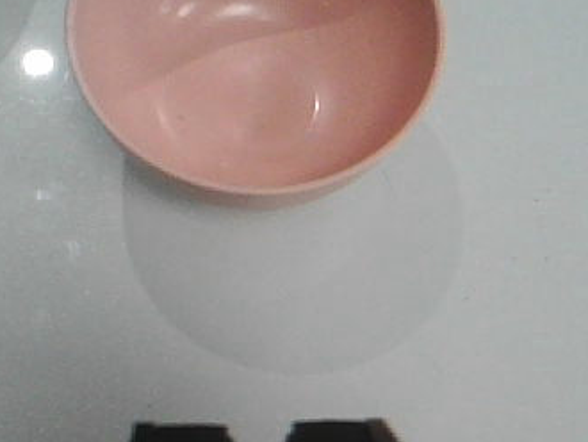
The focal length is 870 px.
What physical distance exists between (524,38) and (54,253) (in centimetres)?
22.3

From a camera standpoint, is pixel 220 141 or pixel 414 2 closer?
pixel 414 2

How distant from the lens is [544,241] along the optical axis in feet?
1.16

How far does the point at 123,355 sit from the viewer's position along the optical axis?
1.053 feet

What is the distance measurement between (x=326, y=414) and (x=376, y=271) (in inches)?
2.36

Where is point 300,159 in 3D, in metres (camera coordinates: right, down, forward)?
(0.002, -0.024, 0.343)

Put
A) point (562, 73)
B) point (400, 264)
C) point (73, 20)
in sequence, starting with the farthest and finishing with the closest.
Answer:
1. point (562, 73)
2. point (400, 264)
3. point (73, 20)

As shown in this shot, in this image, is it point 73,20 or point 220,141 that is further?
point 220,141

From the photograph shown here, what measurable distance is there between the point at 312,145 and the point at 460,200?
0.07m

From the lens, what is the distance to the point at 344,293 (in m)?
0.34

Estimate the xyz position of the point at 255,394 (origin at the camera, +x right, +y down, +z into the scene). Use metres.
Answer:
(-0.014, 0.064, 0.320)

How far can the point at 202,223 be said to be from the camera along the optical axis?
345 mm

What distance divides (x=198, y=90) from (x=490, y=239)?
0.13 m

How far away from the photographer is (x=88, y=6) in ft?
1.08

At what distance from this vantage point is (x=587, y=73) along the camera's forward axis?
15.31 inches

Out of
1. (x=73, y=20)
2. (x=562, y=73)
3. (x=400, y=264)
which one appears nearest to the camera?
(x=73, y=20)

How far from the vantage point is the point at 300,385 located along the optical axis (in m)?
0.32

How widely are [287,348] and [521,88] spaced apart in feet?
0.51

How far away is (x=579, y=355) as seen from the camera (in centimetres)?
33.7

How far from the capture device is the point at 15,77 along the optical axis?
0.36 meters

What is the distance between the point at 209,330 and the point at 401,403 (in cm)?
7.7

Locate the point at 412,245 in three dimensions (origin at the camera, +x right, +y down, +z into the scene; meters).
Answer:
(0.047, 0.010, 0.349)
